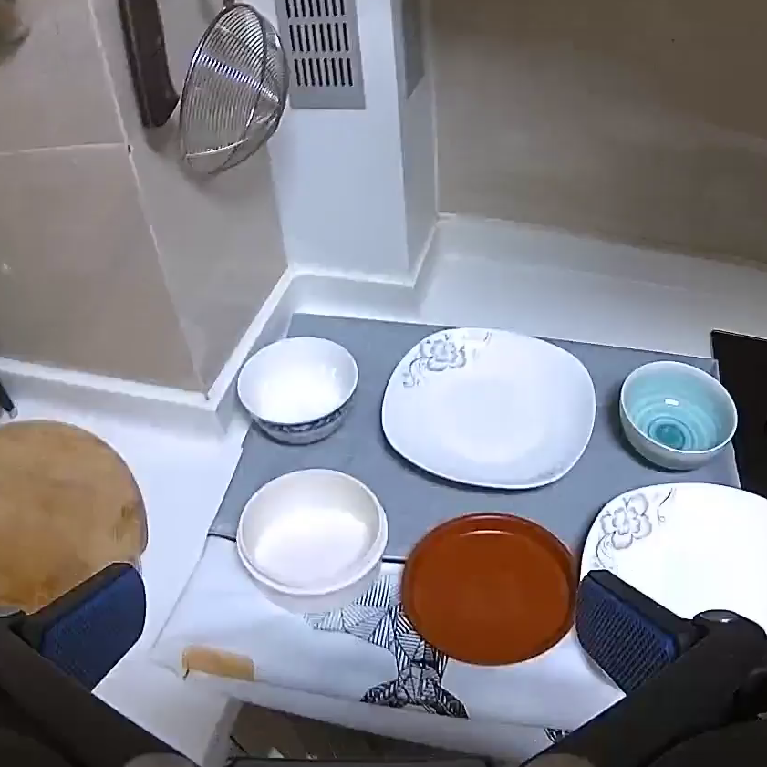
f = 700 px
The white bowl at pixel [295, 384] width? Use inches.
I'd put it at 4.5 inches.
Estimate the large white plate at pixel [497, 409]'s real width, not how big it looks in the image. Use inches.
Around 8.1 inches across.
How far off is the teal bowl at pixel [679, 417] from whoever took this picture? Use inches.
Its depth is about 25.9 inches.
